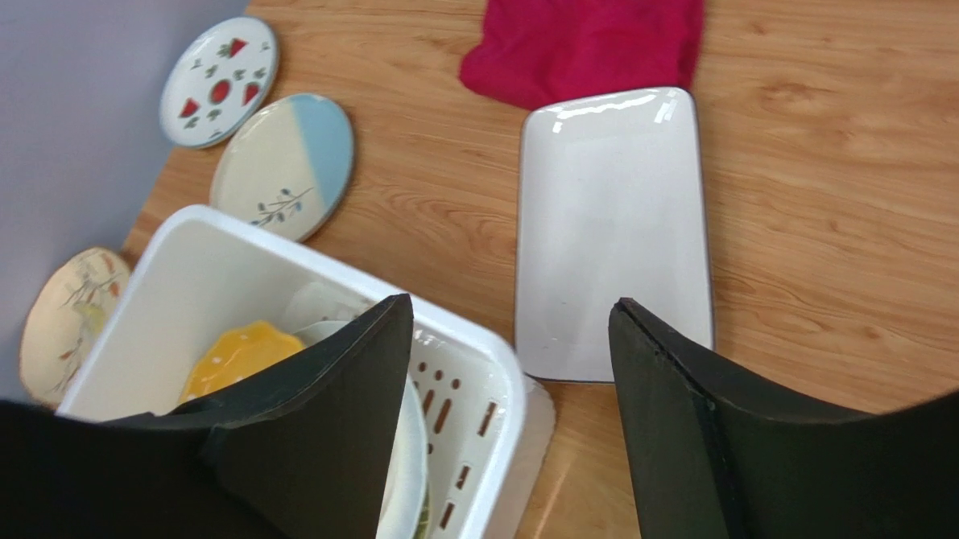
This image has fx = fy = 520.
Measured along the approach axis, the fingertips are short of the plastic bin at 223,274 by 7 inches.
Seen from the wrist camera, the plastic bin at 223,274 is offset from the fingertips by 10 inches to the left.
